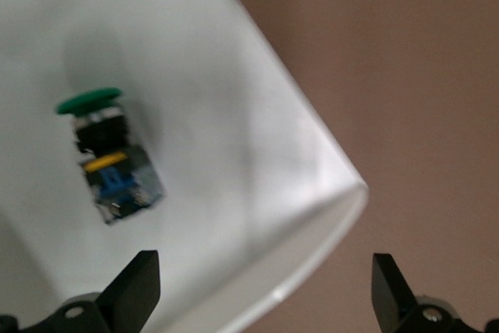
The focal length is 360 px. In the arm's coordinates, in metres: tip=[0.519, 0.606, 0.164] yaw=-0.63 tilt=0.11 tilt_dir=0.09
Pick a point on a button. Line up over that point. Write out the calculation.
Button: pixel (107, 151)
Spot straight below the gripper: (265, 207)
Error right in the picture ≈ -0.096 m
Error up in the picture ≈ 0.046 m
Picture right, in the arm's axes = (cos(yaw), sin(yaw)) = (cos(-0.63), sin(-0.63)) = (0.808, -0.589)
Picture up, in the arm's axes = (-sin(yaw), cos(yaw)) = (0.589, 0.808)
Move = error right × picture right + error up × picture up = -0.096 × (0.808, -0.589) + 0.046 × (0.589, 0.808) = (-0.050, 0.094) m
New position = tip + move = (0.519, 0.606) + (-0.050, 0.094) = (0.469, 0.700) m
Length of the move = √((-0.050)² + 0.094²) = 0.106 m
Lined up to begin with (within 0.02 m)? 0.106 ≥ 0.02, so no
